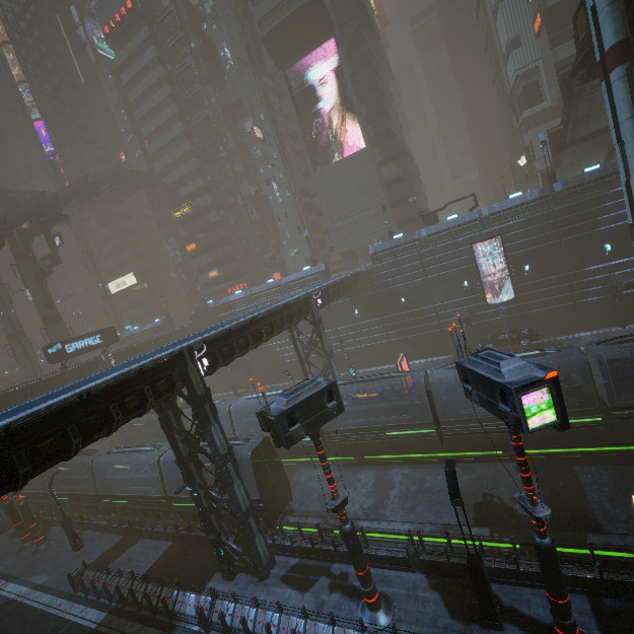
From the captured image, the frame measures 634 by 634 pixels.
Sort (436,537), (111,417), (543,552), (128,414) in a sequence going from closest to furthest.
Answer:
1. (543,552)
2. (111,417)
3. (128,414)
4. (436,537)

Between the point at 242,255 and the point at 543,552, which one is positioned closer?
the point at 543,552

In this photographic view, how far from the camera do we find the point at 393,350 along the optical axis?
38.8 metres

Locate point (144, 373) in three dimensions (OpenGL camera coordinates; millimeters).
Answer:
(-6405, -2113, -12020)

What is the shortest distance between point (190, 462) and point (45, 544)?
19279 millimetres

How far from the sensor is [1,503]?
96.5 ft

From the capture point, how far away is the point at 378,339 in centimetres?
3891

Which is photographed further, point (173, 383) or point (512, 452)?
point (512, 452)

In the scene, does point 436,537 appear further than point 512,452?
No

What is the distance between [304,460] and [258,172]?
148 feet

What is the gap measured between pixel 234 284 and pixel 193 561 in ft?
156

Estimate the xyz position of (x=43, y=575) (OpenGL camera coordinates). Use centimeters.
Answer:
(-1822, -1721, -2148)

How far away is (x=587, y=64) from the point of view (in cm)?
2195

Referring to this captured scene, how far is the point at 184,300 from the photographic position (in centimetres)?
7773

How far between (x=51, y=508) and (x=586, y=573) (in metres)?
38.8

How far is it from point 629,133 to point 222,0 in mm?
58049

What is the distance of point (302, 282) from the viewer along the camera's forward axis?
4150cm

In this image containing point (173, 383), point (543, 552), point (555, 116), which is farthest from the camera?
point (555, 116)

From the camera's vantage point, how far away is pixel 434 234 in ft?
112

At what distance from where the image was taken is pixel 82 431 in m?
10.1

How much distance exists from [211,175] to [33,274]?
29.7m

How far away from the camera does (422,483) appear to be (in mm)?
20090

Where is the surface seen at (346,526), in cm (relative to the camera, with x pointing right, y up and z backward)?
(109, -780, -1205)
